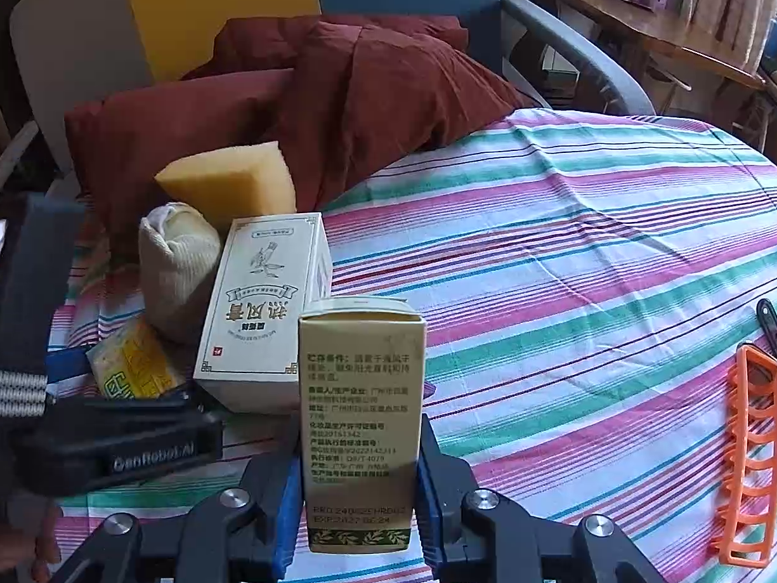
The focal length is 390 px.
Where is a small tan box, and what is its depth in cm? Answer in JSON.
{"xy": [359, 346], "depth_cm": 9.4}
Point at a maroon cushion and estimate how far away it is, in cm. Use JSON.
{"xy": [127, 136], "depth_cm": 23.8}
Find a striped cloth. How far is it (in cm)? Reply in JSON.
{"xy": [585, 268], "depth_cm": 22.6}
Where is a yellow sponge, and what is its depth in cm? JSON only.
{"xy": [233, 182], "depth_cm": 19.6}
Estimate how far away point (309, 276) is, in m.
0.184
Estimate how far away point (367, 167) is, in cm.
25.9
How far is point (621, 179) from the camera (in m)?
0.262
